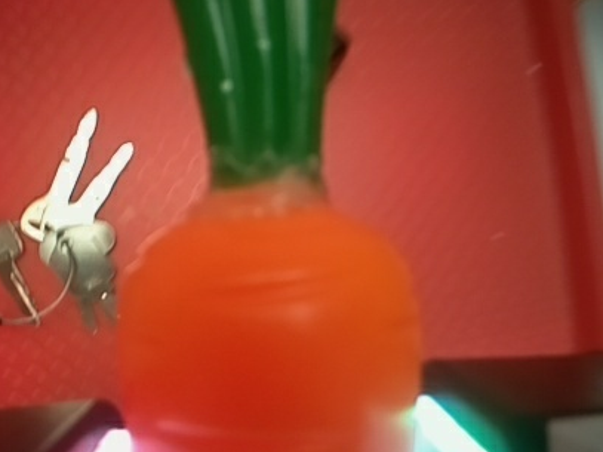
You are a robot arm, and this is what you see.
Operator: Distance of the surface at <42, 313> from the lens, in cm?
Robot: 21.1
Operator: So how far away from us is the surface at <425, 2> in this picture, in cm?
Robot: 24.5
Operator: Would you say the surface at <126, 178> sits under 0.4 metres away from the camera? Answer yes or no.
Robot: Yes
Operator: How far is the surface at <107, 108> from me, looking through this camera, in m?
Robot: 0.219
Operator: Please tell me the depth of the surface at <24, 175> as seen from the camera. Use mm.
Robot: 213
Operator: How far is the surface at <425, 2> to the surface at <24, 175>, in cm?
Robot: 20.7
